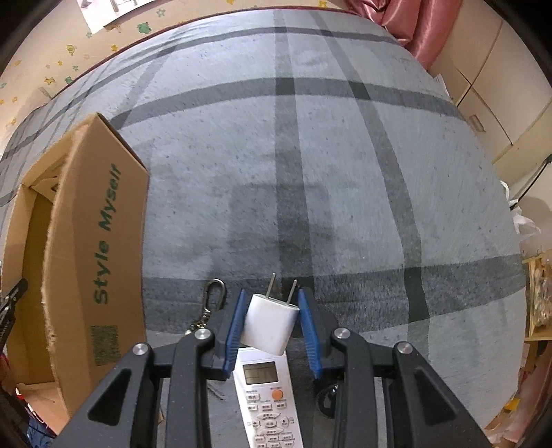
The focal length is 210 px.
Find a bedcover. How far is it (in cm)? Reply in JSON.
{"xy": [345, 165], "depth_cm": 20.6}
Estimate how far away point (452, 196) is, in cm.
18.6
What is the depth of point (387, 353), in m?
0.07
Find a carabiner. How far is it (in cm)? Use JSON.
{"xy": [214, 294], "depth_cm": 18.0}
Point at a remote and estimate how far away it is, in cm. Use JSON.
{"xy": [267, 399], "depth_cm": 13.8}
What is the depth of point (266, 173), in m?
0.21
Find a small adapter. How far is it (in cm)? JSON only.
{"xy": [271, 322], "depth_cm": 10.4}
